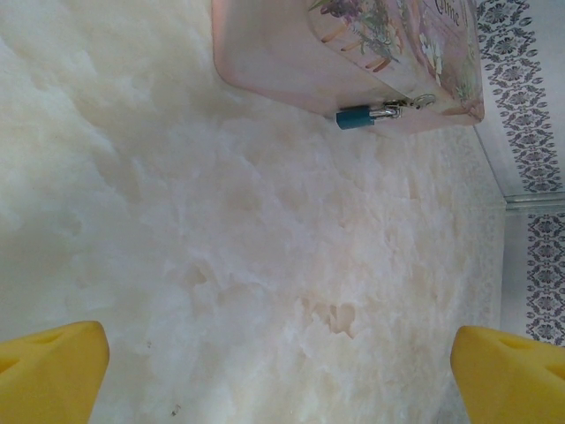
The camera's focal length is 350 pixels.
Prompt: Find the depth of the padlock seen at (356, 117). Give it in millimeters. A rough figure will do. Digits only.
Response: 260

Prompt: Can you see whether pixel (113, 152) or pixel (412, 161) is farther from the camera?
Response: pixel (412, 161)

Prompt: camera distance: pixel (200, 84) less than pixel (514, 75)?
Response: Yes.

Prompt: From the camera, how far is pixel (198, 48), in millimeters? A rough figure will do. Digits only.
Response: 194

